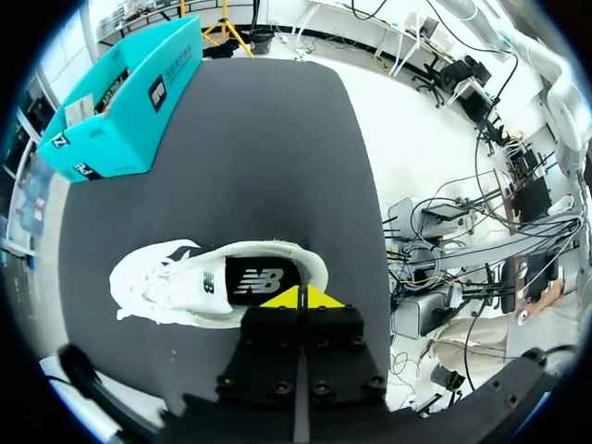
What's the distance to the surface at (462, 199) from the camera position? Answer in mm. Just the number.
1516
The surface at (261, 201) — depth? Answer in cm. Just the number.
28.8
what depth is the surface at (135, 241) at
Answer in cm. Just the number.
22.4
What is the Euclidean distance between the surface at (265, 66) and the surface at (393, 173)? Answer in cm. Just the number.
127.6
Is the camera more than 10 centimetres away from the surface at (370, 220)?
yes
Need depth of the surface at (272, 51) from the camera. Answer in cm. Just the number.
162.2
